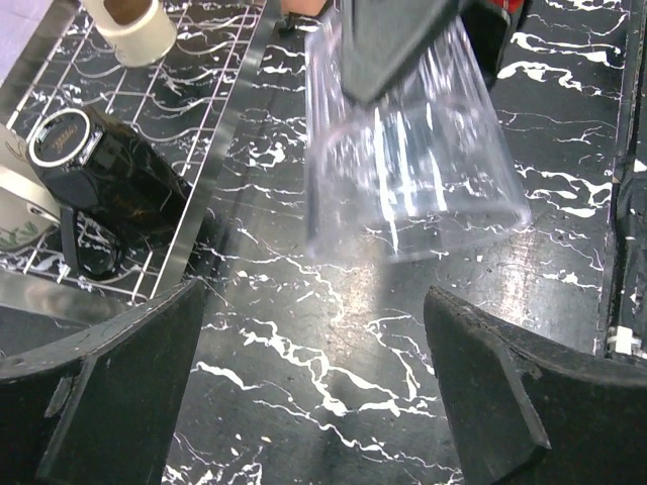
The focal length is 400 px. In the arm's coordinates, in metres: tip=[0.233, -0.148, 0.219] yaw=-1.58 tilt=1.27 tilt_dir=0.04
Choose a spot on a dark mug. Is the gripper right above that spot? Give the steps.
Dark mug: at (104, 174)
Where the gripper would land: (352, 358)
Error right in the picture ≈ -0.155 m
Error up in the picture ≈ 0.109 m
Picture right, in the arm's axes = (cos(yaw), sin(yaw)) = (cos(-1.58), sin(-1.58)) = (-0.009, -1.000)
Picture up, in the arm's axes = (-sin(yaw), cos(yaw)) = (1.000, -0.009)
Move = error right × picture right + error up × picture up = -0.155 × (-0.009, -1.000) + 0.109 × (1.000, -0.009) = (0.110, 0.154) m
New position = tip + move = (0.233, -0.148) + (0.110, 0.154) = (0.343, 0.006) m
Distance to move = √(0.110² + 0.154²) = 0.189 m
Lined up (within 0.02 m)? 0.189 ≥ 0.02, so no
